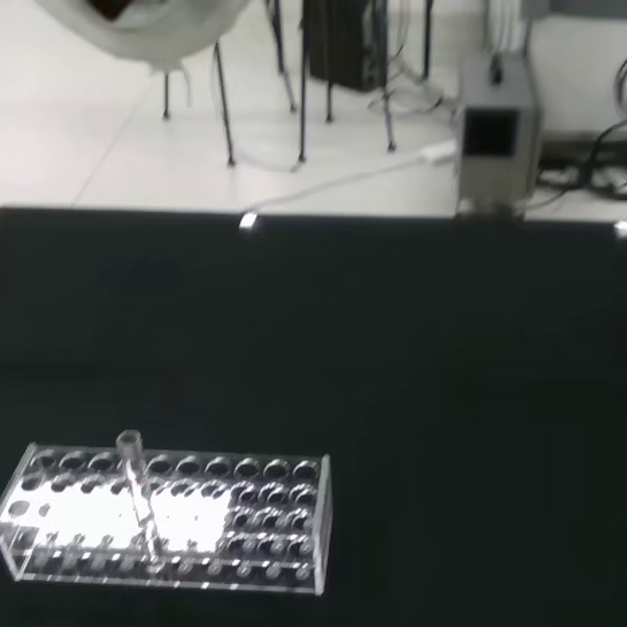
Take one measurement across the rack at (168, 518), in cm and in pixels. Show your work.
Actual span ~ 10.5 cm
Opposite edges: (157, 586), (163, 452)
Apparent span = sqrt((163 - 157)**2 + (586 - 452)**2) = 134 px
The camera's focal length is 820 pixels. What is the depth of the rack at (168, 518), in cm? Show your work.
Depth = focal length * actual span / apparent span = 820 * 10.5 / 134 = 64.3 cm
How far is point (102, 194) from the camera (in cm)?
257.4
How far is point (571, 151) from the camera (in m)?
2.665
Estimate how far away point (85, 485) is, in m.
0.671
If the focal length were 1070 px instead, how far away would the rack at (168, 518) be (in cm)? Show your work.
Depth = focal length * actual span / apparent span = 1070 * 10.5 / 134 = 83.8 cm
